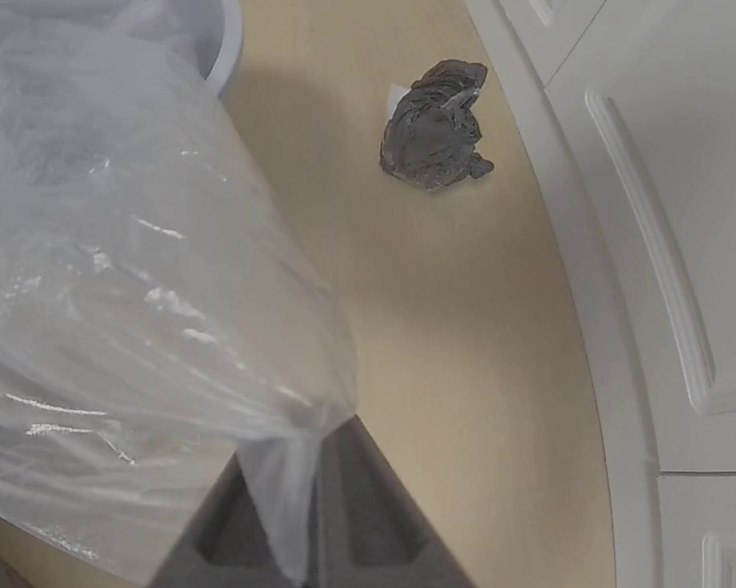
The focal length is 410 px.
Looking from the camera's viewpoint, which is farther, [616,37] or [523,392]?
[523,392]

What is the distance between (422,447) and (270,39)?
517 mm

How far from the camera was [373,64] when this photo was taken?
1.610 feet

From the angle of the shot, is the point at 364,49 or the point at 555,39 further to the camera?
the point at 364,49

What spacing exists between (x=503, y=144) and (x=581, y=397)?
0.310 meters

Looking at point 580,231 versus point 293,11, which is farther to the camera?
point 293,11

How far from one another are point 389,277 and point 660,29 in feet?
1.080

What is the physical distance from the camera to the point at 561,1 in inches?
13.80

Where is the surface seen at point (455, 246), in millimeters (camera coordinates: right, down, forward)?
(94, -48, 441)

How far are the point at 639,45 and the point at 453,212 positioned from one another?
0.249 meters

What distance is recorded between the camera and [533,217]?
47.2cm

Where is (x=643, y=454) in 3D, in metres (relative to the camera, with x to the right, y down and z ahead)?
(0.254, 0.158, 0.352)

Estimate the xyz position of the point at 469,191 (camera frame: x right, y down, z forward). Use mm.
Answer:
(119, -113, 464)

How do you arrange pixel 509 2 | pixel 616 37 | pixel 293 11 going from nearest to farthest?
pixel 616 37
pixel 509 2
pixel 293 11

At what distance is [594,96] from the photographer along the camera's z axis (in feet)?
1.143

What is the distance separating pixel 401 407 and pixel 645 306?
230 mm

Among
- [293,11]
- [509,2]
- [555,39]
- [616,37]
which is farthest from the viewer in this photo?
[293,11]

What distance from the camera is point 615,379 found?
0.389 m

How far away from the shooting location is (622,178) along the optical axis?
335 millimetres

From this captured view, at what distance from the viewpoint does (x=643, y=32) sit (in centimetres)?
27.1

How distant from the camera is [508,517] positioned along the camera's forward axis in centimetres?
38.0

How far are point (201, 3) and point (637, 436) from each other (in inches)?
19.80

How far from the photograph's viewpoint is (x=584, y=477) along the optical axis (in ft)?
1.327
